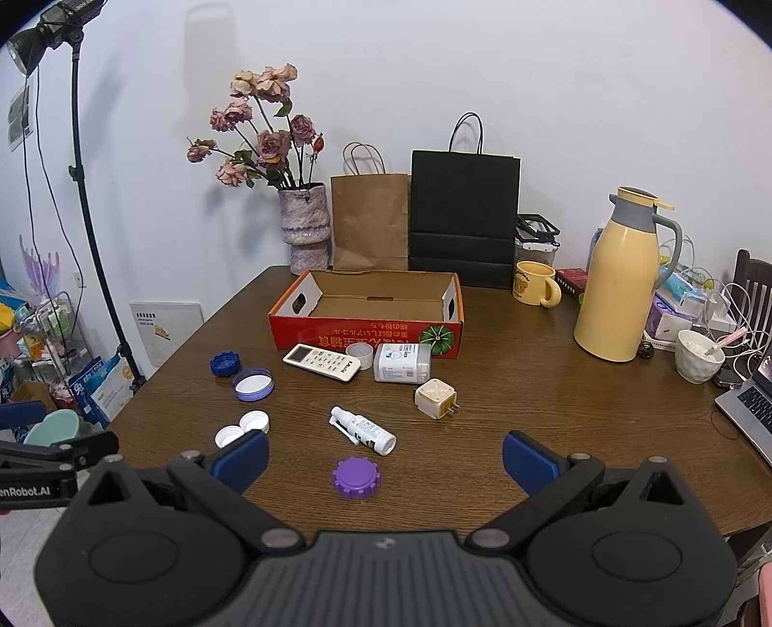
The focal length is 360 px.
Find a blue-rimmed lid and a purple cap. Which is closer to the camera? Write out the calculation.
Blue-rimmed lid: at (253, 384), depth ≈ 53.9 cm
Purple cap: at (355, 477), depth ≈ 37.9 cm
Compare the depths: 37.9 < 53.9
Closer: purple cap
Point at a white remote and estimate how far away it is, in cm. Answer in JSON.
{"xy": [338, 366], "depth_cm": 54.7}
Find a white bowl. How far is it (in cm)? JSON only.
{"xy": [695, 366], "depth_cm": 48.4}
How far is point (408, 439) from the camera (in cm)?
45.2
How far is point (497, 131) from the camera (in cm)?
74.7
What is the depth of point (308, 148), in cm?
84.5
